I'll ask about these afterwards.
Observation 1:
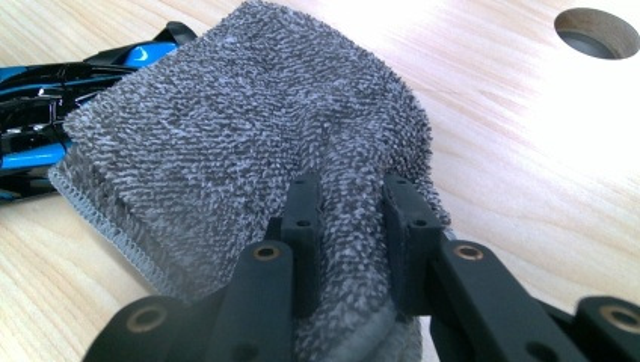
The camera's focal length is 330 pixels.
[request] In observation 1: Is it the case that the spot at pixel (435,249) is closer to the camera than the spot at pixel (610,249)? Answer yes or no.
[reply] Yes
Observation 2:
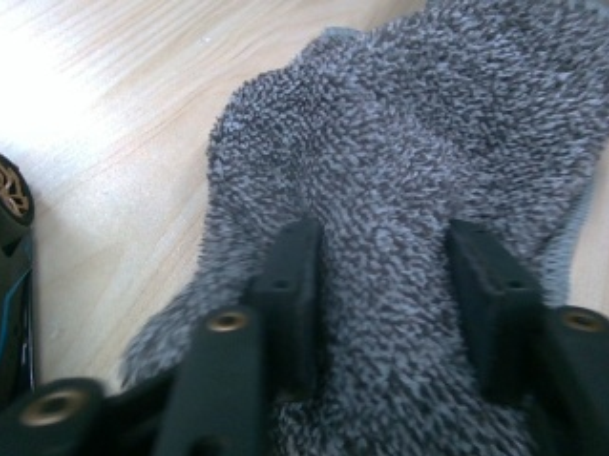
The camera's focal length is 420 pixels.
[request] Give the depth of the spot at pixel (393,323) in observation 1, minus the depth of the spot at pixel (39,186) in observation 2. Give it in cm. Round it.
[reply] -7
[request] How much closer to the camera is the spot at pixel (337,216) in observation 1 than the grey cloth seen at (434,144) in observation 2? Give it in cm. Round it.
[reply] 3
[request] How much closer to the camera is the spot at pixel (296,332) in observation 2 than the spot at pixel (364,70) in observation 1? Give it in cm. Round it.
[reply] 6
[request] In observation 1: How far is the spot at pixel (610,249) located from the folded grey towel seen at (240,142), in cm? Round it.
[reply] 16
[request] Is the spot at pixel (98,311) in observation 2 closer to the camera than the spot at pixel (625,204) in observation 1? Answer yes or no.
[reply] Yes
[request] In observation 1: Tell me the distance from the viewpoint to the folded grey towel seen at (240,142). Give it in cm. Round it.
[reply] 10
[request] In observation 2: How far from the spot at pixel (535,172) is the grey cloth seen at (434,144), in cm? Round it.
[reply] 3
